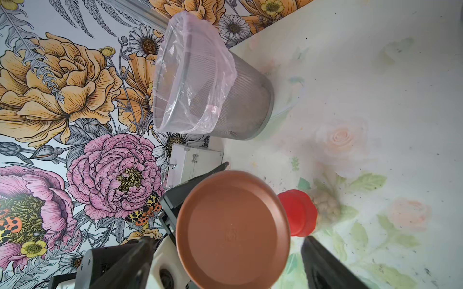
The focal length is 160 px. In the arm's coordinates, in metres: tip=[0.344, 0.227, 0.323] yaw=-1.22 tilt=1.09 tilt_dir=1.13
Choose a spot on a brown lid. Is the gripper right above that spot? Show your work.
Brown lid: pixel (233, 230)
Going straight down, the gripper lands at: (245, 239)
Error right in the image ≈ -0.006 m
Error up in the image ≈ 0.005 m
Image right, in the arm's axes = (cos(yaw), sin(yaw)) = (cos(-1.22), sin(-1.22)) = (0.344, -0.939)
Image up, in the arm's axes = (-sin(yaw), cos(yaw)) = (0.939, 0.344)
Move = error right * image right + error up * image up = -0.006 * (0.344, -0.939) + 0.005 * (0.939, 0.344) = (0.003, 0.007) m
New position = tip + move = (0.344, 0.227) + (0.003, 0.007) = (0.347, 0.234) m
Distance to move = sqrt(0.003^2 + 0.007^2) = 0.008 m
Lined up (within 0.02 m)? 0.008 < 0.02, so yes
